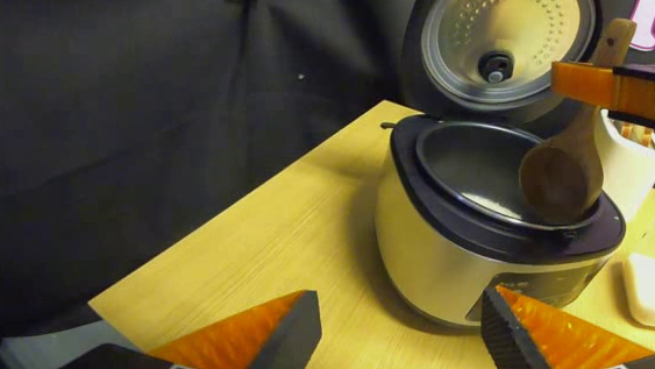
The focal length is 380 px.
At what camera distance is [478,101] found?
0.399 metres

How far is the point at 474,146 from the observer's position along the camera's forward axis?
417 mm

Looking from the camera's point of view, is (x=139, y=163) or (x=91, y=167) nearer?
(x=91, y=167)

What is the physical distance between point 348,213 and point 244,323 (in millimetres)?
357

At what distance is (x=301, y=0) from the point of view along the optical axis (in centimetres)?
80.8

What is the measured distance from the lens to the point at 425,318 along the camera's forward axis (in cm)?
34.2

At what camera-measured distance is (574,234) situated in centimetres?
25.5

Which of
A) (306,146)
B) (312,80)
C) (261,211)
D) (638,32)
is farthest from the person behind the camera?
(306,146)

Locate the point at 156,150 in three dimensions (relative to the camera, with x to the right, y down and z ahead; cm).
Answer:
(-39.9, -7.2, 79.7)

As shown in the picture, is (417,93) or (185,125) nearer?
(417,93)

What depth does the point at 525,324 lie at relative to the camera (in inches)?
4.38

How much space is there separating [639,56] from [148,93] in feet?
3.581

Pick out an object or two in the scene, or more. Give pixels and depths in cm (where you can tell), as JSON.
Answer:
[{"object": "rice cooker", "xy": [465, 248], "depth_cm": 25.5}, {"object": "wooden spoon", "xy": [565, 172]}]

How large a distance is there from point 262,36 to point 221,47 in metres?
0.114

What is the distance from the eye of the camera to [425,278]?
0.967 ft

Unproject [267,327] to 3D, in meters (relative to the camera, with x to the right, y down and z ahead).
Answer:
(-0.024, 0.060, 0.127)

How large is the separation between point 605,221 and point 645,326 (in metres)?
0.213

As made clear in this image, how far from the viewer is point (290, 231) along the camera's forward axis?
436mm
